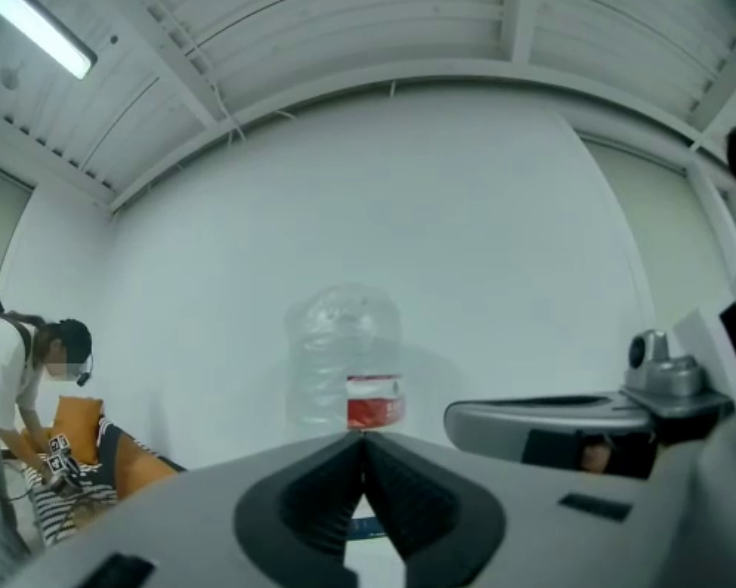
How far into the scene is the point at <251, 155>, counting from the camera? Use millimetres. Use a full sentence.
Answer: The distance from the camera to the point at <251, 155> is 1238 millimetres.
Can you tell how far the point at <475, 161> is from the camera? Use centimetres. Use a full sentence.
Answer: The point at <475, 161> is at a depth of 87 centimetres.
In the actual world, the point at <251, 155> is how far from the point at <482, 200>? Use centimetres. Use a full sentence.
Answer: A string stretched from the point at <251, 155> to the point at <482, 200> would measure 135 centimetres.
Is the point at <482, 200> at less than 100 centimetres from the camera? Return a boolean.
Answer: true
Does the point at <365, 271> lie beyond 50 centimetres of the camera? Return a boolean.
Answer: true
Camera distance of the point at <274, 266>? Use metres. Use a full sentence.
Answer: The point at <274, 266> appears at a camera distance of 0.88 metres.
